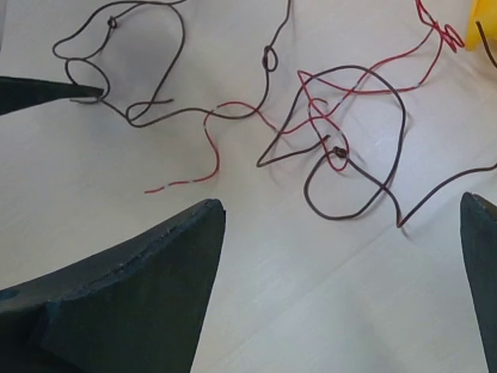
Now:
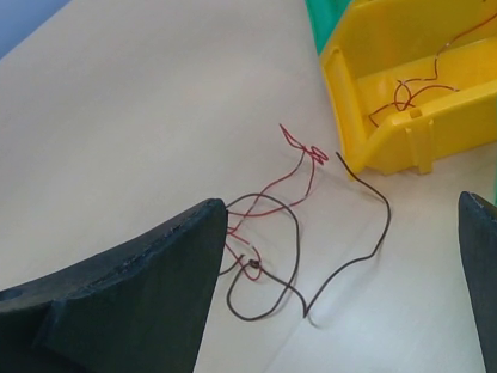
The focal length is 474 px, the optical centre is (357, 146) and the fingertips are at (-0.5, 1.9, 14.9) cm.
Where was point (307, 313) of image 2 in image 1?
[402, 224]
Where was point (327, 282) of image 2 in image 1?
[434, 192]
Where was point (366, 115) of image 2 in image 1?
out of view
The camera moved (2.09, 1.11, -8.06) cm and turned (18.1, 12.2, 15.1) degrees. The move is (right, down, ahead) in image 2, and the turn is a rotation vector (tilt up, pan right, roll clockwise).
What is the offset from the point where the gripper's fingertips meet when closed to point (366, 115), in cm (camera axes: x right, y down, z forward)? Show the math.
Match in image 1: out of view, so can't triangulate
Depth by eye ~ 38.9 cm
Right of the camera = (x - centre x) * depth / focal length = (366 - 357) * 38.9 / 474 = 0.7 cm
Down from the camera = (y - centre y) * depth / focal length = (115 - 146) * 38.9 / 474 = -2.5 cm
From the fingertips = (right, down, depth) - fingertips = (0.7, -2.5, 38.9) - (-0.5, 1.9, 14.9) = (1.2, -4.4, 24.0) cm
Between the fingers? no
